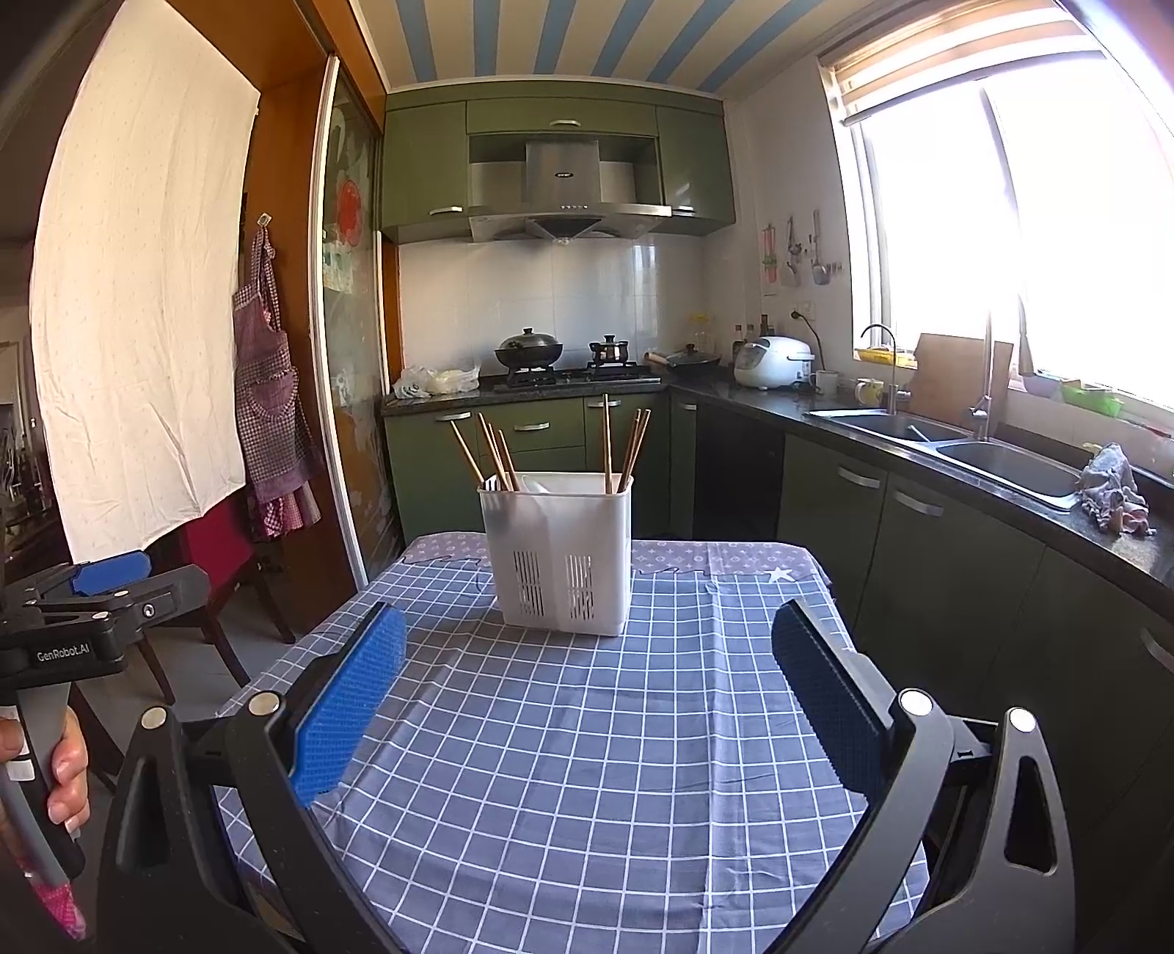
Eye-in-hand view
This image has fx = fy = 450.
The answer for where the steel range hood is vertically in the image relative to the basket at column 560, row 538 is up.
Judged by distance to the camera, the steel range hood versus the basket at column 560, row 538 is farther.
